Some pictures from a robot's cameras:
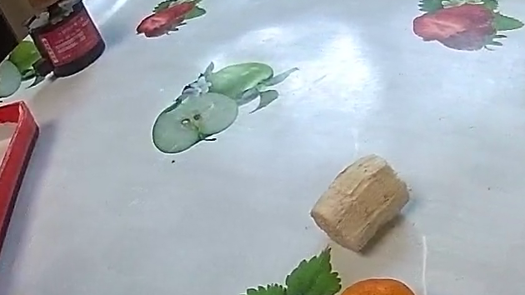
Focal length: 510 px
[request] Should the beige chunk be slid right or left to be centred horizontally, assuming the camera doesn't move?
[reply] Left
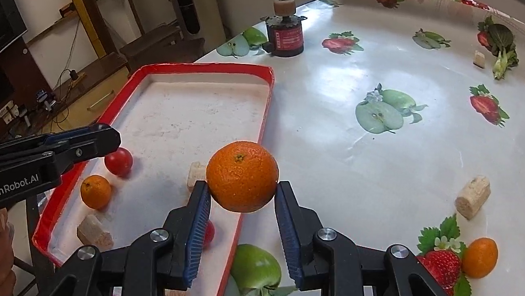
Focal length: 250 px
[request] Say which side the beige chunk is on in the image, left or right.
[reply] Left
